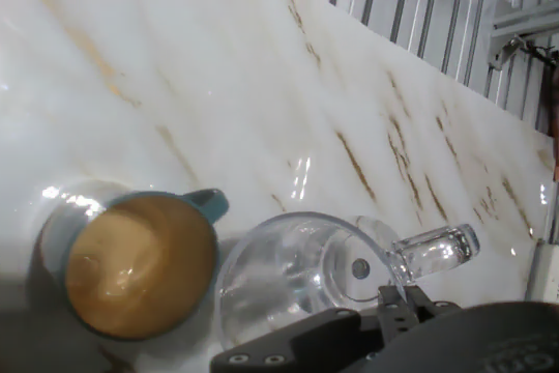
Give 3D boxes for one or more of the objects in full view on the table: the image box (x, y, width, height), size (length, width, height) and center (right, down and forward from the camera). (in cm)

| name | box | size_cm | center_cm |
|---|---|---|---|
| teal mug | [39, 181, 190, 159] | [9.0, 8.3, 10.5] | [-9.8, 3.8, 30.8] |

